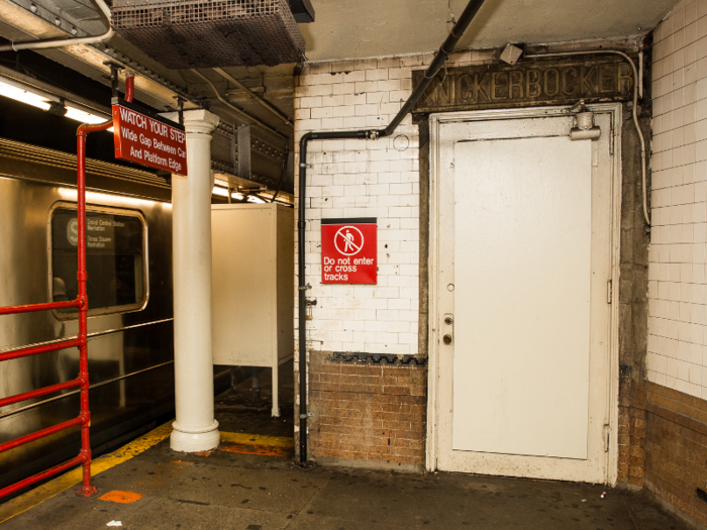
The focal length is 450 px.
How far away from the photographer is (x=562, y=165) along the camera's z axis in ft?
11.4

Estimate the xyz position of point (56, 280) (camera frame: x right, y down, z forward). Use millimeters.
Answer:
(-2612, 133, 3947)

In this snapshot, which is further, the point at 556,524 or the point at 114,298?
the point at 114,298

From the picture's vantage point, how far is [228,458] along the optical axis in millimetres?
3959

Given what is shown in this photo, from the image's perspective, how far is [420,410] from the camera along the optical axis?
12.0ft

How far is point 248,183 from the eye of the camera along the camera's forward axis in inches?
220

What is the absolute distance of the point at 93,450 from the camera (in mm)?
4316

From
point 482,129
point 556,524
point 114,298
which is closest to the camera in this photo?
point 556,524

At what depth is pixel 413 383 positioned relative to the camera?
368cm

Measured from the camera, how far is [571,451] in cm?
347

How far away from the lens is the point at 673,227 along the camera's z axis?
3156 mm

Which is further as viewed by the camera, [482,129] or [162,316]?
[162,316]

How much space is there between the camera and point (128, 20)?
2.20 m

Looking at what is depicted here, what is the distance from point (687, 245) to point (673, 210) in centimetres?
28

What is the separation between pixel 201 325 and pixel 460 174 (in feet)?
8.73

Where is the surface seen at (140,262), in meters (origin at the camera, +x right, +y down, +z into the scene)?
(-2.38, -0.02, 5.03)

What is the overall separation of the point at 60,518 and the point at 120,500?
37cm

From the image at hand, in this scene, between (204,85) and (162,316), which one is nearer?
(204,85)

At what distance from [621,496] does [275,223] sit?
387 cm

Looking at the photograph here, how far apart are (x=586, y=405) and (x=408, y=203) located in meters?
2.09

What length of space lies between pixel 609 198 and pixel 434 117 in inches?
58.3

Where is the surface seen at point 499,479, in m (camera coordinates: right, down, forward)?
(1.16, 1.70, 3.57)

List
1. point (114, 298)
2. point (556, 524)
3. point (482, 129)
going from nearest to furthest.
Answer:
point (556, 524), point (482, 129), point (114, 298)
